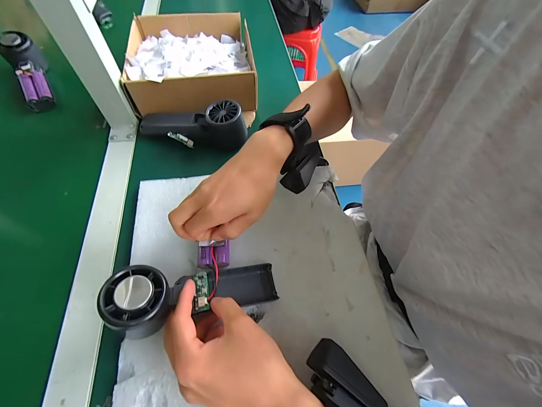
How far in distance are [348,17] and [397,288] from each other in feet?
8.80

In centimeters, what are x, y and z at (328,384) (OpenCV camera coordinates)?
(4.8, 15.1, 20.5)

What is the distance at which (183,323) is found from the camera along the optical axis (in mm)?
207

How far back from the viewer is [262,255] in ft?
0.99

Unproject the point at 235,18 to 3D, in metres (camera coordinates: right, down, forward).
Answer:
(-0.070, -0.367, 0.490)

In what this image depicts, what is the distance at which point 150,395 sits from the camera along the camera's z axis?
226mm

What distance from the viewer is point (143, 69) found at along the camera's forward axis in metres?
0.38

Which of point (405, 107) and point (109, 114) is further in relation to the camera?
point (109, 114)

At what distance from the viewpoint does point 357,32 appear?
2.25 meters

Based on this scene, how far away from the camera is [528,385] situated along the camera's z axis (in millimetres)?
191

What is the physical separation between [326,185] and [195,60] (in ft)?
1.01

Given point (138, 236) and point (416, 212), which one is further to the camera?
point (138, 236)

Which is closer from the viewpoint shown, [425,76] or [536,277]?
[536,277]

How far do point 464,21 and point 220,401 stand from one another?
0.35m

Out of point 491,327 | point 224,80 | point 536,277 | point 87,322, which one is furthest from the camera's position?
point 224,80

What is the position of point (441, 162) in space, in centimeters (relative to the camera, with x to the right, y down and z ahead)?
(15.6, -3.7, 22.4)

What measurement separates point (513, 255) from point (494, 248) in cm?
1.2

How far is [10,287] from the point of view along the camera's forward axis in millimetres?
486

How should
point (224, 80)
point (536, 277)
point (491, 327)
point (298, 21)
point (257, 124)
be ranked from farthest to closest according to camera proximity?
point (298, 21) → point (257, 124) → point (224, 80) → point (491, 327) → point (536, 277)

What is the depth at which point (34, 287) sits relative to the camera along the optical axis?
511 millimetres

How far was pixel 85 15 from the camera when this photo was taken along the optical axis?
301 millimetres

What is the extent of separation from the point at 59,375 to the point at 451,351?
1.285ft

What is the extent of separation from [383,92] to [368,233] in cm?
22.7
